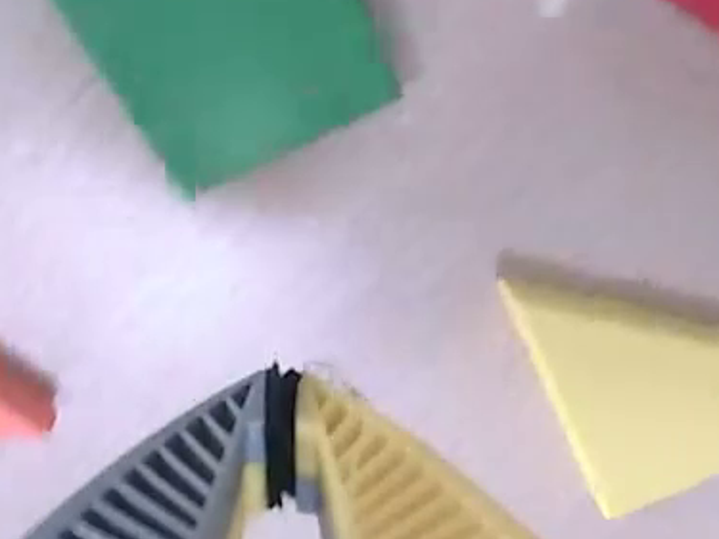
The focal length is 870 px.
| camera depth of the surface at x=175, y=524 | 93 millimetres |
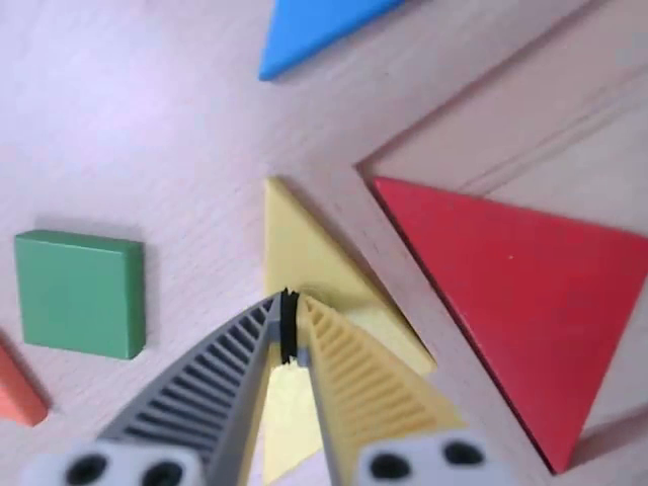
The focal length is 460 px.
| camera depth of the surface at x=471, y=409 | 134 millimetres |
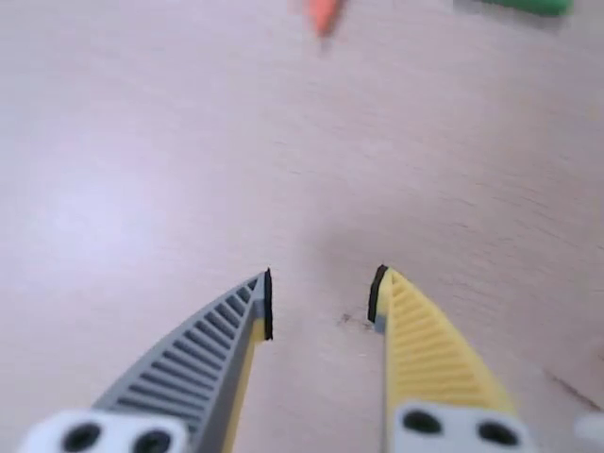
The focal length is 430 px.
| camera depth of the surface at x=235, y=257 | 151 millimetres |
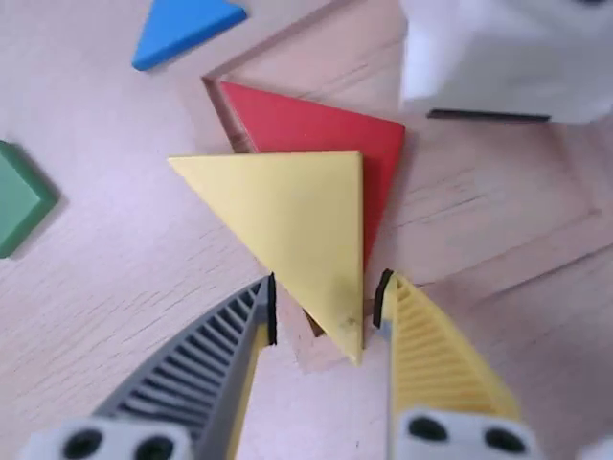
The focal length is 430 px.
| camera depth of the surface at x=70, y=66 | 178 millimetres |
